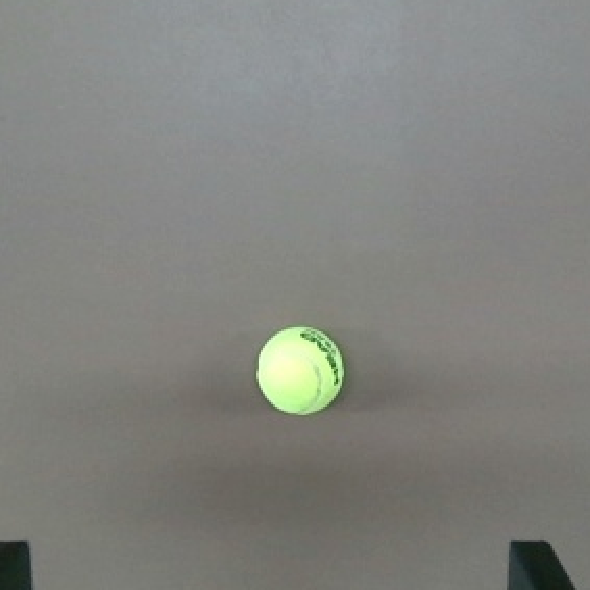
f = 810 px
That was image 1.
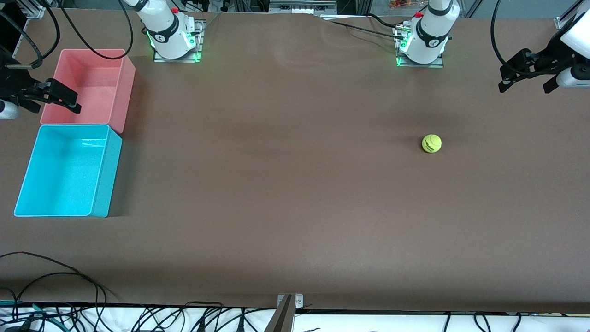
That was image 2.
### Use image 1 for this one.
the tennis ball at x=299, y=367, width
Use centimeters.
From the image, the width of the tennis ball at x=299, y=367 is estimated at 6.6 centimetres.

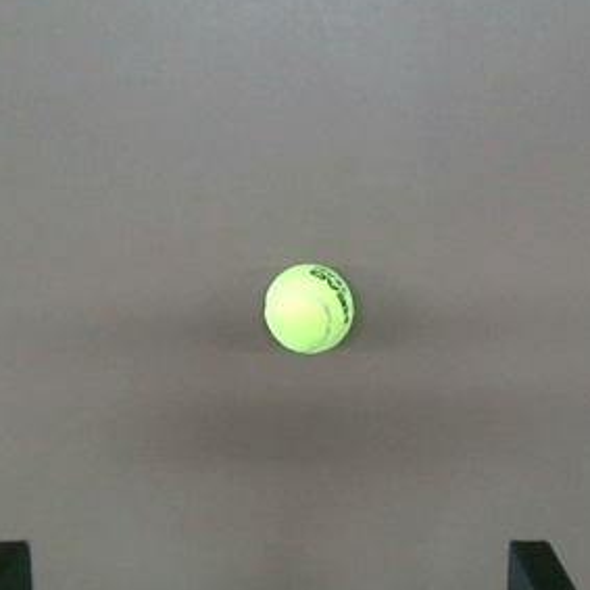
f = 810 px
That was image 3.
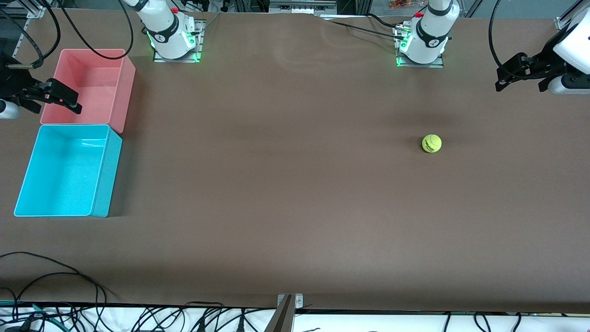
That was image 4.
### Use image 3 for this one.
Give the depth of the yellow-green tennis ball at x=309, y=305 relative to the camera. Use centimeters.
The z-distance from the camera to the yellow-green tennis ball at x=309, y=305 is 58.1 centimetres.

